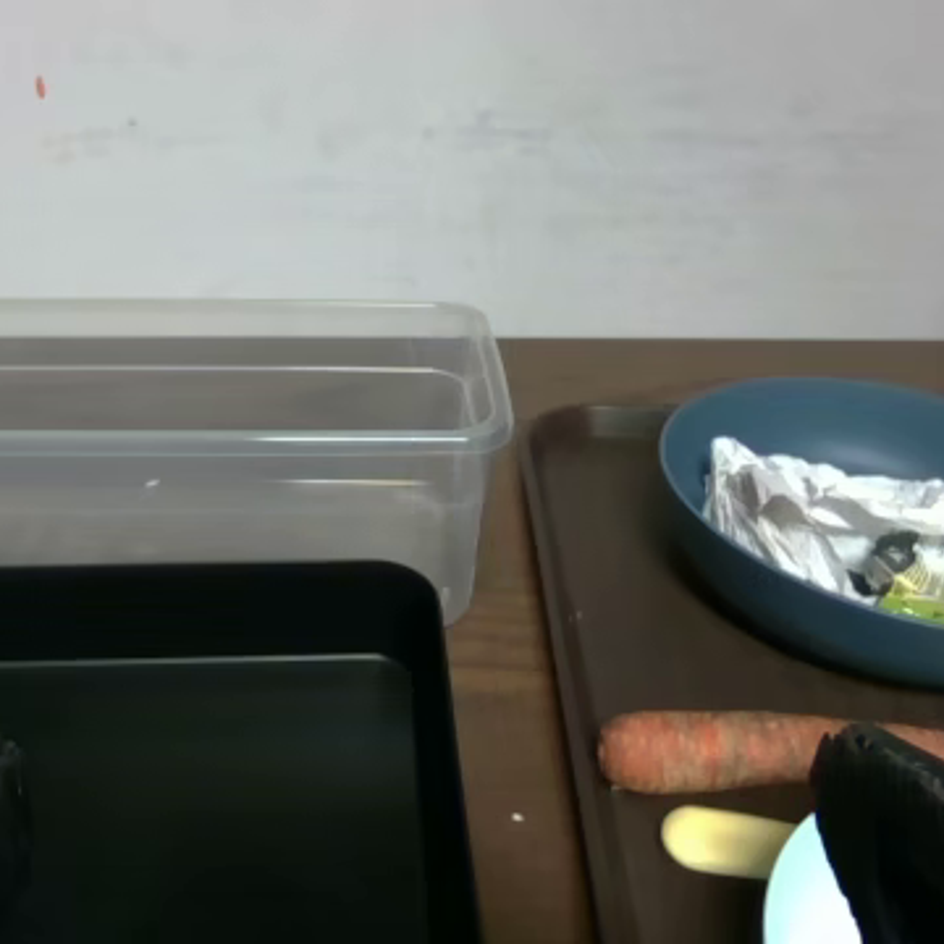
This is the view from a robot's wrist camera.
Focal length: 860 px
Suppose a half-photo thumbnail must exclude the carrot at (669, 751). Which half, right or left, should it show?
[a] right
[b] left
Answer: b
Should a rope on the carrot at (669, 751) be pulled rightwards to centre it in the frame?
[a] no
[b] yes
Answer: a
